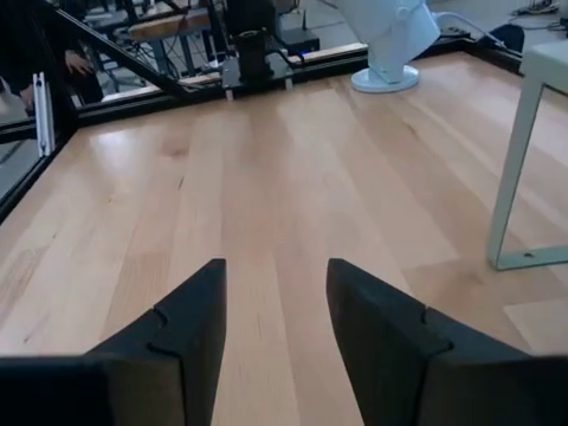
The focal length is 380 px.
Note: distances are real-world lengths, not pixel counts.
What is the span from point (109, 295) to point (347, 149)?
30.4 centimetres

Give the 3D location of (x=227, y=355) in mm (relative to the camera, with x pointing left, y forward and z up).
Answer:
(38, 252, -94)

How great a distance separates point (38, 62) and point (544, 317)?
74.1 cm

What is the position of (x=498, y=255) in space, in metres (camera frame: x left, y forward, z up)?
(-0.150, 0.284, -0.030)

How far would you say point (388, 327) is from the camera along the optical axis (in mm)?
73

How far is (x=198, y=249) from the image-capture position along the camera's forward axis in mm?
348

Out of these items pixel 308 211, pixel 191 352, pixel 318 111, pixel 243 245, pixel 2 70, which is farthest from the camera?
pixel 2 70

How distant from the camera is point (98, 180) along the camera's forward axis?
49.1 cm

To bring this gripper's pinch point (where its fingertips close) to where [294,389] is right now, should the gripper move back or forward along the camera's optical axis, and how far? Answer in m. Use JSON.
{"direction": "forward", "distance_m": 0.118}

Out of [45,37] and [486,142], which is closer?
[486,142]

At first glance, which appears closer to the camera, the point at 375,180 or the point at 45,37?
the point at 375,180

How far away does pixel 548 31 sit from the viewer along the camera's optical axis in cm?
338.7

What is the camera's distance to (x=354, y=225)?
1.139 ft

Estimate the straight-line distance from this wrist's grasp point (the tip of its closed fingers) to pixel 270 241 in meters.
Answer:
0.234

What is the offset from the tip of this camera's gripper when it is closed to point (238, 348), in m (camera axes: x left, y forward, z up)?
(0.031, 0.146, -0.072)

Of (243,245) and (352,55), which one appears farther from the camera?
(352,55)

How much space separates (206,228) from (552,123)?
1.275 feet

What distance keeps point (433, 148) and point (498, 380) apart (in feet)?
1.385

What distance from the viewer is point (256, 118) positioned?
1.901ft

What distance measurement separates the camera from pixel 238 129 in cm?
55.6

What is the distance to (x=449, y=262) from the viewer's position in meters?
0.298

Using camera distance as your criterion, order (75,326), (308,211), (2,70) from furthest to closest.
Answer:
1. (2,70)
2. (308,211)
3. (75,326)

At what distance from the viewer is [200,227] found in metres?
0.373

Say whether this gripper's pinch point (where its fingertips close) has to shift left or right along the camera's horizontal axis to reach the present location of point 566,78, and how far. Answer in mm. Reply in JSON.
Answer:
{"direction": "right", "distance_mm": 127}

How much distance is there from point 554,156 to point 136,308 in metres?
0.409

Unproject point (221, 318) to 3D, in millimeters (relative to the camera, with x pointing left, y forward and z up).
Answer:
(15, 91, -25)

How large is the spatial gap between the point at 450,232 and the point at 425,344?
0.283 m
